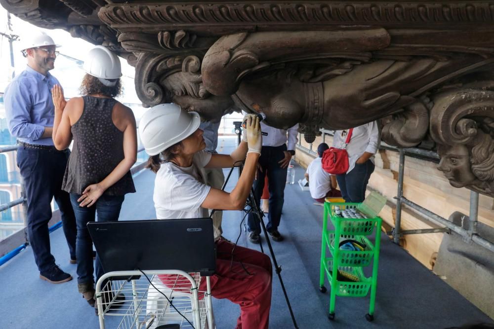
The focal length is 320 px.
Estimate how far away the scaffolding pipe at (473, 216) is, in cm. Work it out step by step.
Opposite edges: (474, 191), (471, 236)
Real size ≈ 25.7 cm
Size in the image = sqrt((474 - 471)^2 + (236 - 191)^2) = 45 px
Depth = focal length * real size / size in the image = 320 * 25.7 / 45 = 182.8 cm
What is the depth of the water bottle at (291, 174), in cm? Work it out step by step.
Opposite edges: (292, 164), (290, 184)
Real size ≈ 30.6 cm
Size in the image = sqrt((292 - 290)^2 + (184 - 164)^2) = 20 px
Depth = focal length * real size / size in the image = 320 * 30.6 / 20 = 489.6 cm
